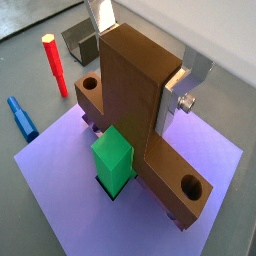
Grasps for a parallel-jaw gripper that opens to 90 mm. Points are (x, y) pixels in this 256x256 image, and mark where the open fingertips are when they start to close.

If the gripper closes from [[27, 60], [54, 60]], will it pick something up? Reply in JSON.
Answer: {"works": false, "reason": "finger_hits_object"}

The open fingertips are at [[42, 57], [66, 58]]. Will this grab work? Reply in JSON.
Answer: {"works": true}

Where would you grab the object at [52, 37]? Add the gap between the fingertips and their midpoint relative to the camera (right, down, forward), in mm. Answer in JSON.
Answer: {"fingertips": [[42, 62], [65, 54]], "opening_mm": 42, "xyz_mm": [-132, -98, 290]}

